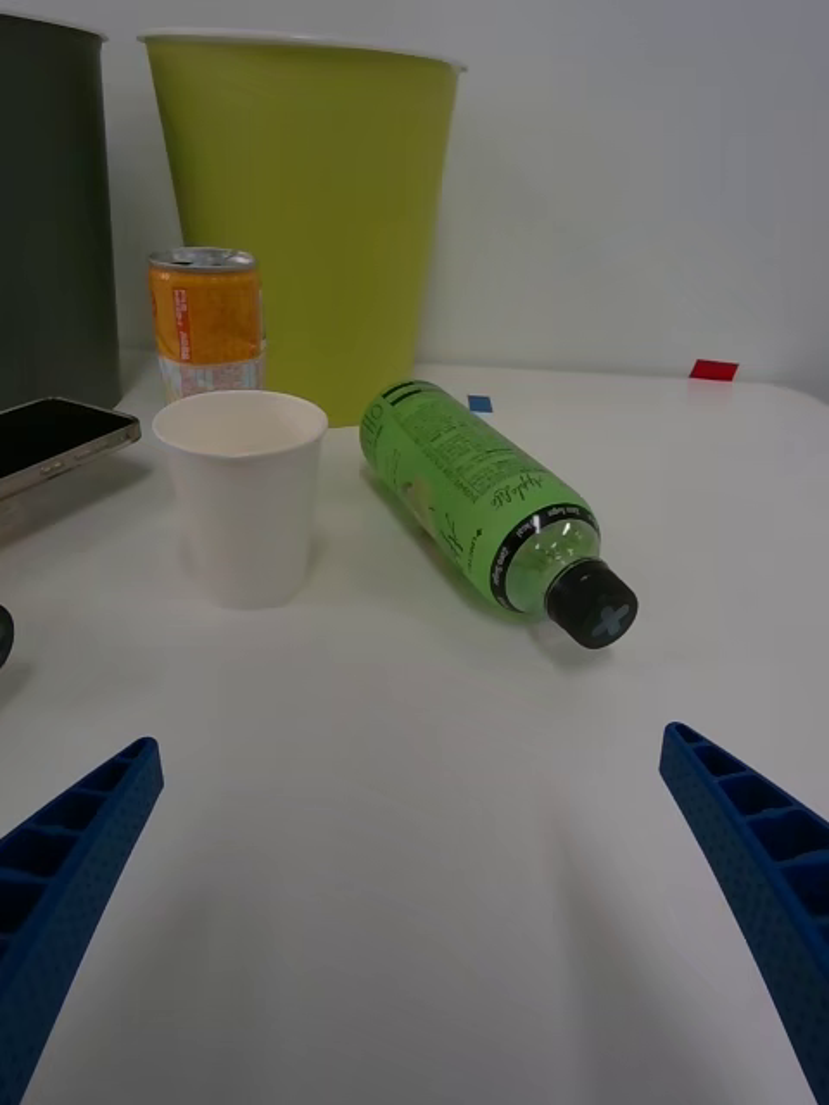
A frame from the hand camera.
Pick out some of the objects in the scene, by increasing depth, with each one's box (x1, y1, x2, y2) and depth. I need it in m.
1. white paper cup: [152, 390, 328, 609]; 0.259 m
2. black round object: [546, 559, 639, 649]; 0.265 m
3. green bottle: [361, 380, 637, 649]; 0.283 m
4. orange can: [149, 247, 264, 401]; 0.312 m
5. smartphone: [0, 397, 140, 499]; 0.353 m
6. yellow-green bin: [142, 29, 463, 425]; 0.389 m
7. dark gray bin: [0, 14, 121, 407]; 0.424 m

